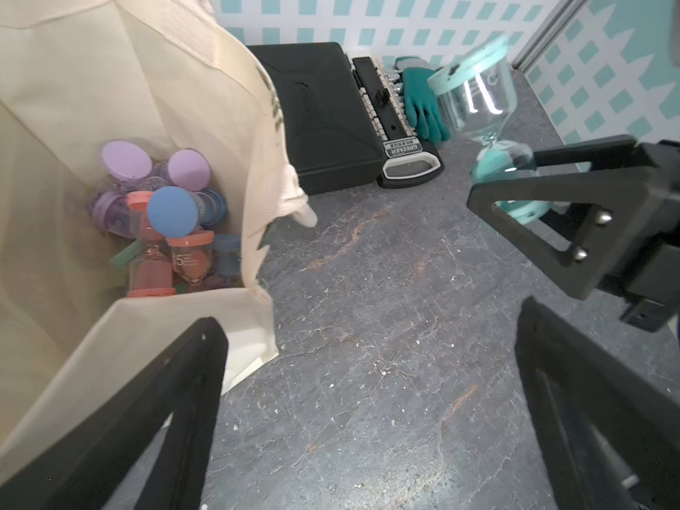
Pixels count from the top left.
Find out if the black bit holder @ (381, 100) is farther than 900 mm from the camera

Nope.

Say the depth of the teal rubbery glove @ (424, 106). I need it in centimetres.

51.0 cm.

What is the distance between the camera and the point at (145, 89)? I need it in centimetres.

23.4 cm.

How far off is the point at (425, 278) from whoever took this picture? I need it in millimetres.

499 mm.

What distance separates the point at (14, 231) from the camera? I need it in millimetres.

209 mm.

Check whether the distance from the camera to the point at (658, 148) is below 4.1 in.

Nope.

